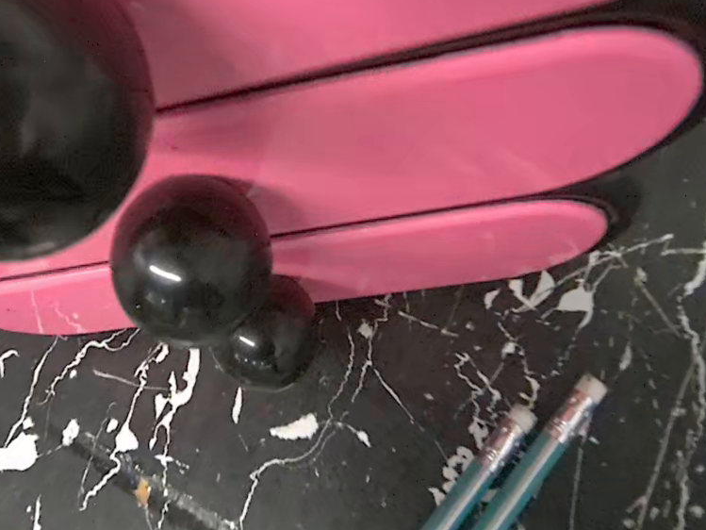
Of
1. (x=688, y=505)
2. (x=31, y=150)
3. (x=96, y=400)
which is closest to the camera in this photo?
(x=31, y=150)

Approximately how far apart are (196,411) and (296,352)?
0.057m

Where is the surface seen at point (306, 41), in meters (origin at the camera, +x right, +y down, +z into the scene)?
(-0.006, -0.026, 0.079)

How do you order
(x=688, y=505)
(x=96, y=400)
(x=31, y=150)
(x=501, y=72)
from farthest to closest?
1. (x=96, y=400)
2. (x=688, y=505)
3. (x=501, y=72)
4. (x=31, y=150)

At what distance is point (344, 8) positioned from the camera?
0.243 ft

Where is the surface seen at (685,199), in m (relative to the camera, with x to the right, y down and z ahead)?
(0.098, -0.019, 0.206)

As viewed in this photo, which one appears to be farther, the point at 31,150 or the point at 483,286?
the point at 483,286

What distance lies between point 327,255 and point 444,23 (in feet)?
0.279

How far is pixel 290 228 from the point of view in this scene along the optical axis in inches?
5.53

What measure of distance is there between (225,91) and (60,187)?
0.111ft

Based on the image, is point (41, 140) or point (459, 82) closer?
point (41, 140)

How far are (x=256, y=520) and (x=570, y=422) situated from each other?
94 mm

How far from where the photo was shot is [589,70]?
0.098 m

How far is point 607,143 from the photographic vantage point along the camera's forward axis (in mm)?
120

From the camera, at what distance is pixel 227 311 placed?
0.114 meters

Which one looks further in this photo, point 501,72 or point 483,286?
point 483,286

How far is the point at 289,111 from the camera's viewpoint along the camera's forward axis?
0.096 m

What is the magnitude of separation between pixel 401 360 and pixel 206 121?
0.122 m

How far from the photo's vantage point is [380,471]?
193 millimetres

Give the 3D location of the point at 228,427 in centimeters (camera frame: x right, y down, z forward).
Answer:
(-4.1, 4.8, 20.1)

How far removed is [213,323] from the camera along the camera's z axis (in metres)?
0.114

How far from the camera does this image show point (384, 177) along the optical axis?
0.399 feet

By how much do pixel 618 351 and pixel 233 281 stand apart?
129 mm
